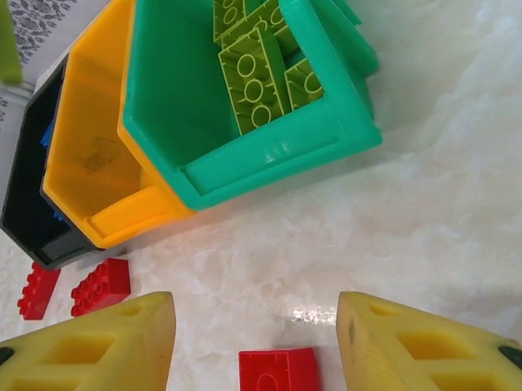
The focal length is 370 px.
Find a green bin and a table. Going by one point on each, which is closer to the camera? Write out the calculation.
Green bin: pixel (263, 163), depth ≈ 18.2 cm
Table: pixel (458, 178), depth ≈ 15.2 cm
Depths: 15.2 < 18.2
Closer: table
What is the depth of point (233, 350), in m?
0.21
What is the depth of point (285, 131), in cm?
16.9
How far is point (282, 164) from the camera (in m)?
0.18
